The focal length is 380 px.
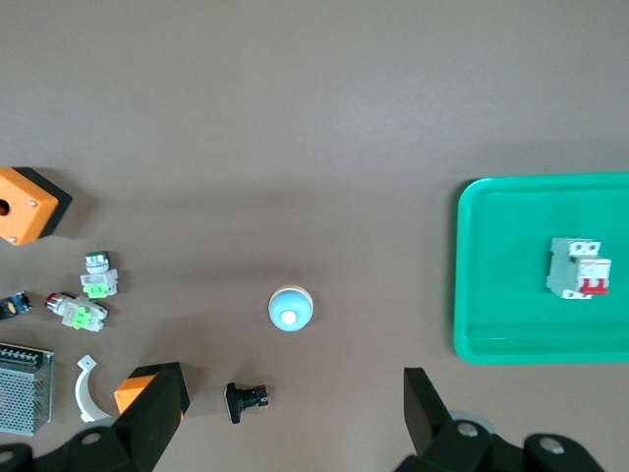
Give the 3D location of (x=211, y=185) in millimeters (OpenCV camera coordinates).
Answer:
(-146, -73, 529)

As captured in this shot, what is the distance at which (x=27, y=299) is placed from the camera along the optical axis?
0.57 m

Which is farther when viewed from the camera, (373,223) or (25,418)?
(25,418)

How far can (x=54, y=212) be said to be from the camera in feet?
1.72

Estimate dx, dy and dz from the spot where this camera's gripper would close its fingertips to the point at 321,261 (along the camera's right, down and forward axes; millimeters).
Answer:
(18, -26, 382)

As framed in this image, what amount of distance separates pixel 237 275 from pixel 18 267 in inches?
13.16

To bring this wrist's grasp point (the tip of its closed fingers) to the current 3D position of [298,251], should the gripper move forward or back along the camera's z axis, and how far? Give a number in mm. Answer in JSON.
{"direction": "forward", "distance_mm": 380}

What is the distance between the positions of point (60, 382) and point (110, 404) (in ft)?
0.29

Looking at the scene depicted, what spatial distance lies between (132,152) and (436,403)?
0.53 m

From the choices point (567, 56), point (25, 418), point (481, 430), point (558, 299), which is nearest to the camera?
point (481, 430)

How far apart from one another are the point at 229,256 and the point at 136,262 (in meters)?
0.14

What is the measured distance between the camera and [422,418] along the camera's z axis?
0.400 feet

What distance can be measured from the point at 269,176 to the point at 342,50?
0.616 ft

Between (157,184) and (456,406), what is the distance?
558 mm

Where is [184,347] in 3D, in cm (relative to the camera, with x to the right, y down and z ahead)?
(-20.5, 17.0, 58.5)

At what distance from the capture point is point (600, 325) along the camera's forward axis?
0.55 meters

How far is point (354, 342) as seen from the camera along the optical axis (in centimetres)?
57.2

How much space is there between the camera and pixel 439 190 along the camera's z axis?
518mm

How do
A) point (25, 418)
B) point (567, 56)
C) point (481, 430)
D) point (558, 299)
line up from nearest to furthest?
point (481, 430), point (567, 56), point (558, 299), point (25, 418)

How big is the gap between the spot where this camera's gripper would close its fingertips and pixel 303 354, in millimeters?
432

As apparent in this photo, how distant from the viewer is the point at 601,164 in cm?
50.3

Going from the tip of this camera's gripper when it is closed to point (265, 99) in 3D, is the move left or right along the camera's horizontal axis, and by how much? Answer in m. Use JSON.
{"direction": "left", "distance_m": 0.057}

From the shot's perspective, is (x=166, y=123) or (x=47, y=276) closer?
(x=166, y=123)

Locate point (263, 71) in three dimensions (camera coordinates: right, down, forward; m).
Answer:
(-0.069, -0.217, 0.494)

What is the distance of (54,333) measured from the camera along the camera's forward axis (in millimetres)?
589

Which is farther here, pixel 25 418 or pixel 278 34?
pixel 25 418

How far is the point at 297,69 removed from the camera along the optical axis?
1.615 ft
